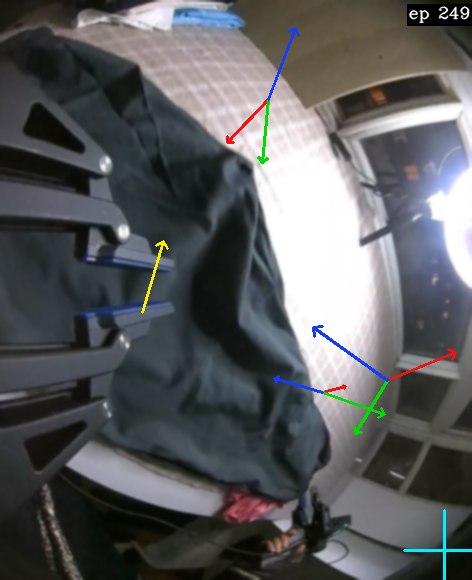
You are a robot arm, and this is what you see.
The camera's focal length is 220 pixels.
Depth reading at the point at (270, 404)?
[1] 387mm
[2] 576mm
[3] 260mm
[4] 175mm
3
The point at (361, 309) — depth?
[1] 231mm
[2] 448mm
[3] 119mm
2
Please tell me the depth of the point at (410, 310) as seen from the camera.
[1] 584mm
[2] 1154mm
1
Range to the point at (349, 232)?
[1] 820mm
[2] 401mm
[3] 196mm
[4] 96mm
2
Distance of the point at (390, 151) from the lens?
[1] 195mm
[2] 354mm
2
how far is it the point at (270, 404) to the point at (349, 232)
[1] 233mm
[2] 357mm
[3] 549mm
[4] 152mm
2
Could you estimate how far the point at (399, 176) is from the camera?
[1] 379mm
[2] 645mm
1
